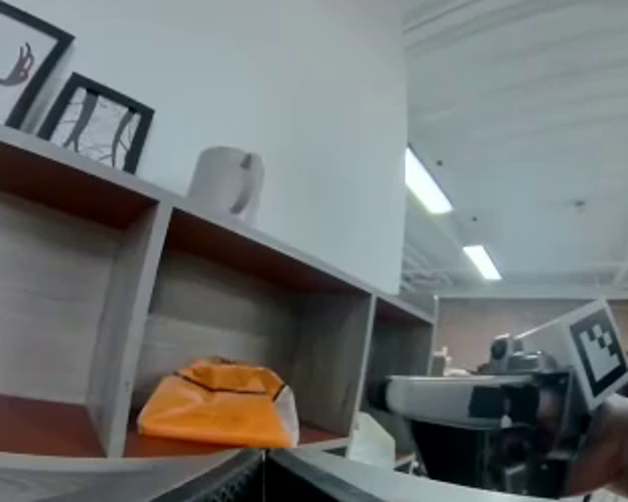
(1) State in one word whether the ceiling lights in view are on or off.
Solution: On
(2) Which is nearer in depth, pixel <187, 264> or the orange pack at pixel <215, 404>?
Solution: The orange pack at pixel <215, 404>.
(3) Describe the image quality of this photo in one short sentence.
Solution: The image is somewhat blurry and low in resolution.
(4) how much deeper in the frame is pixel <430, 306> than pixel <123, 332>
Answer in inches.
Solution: 16.4 inches.
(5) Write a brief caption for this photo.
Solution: Orange pack on an office shelf
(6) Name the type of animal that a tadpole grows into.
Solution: A frog or toad
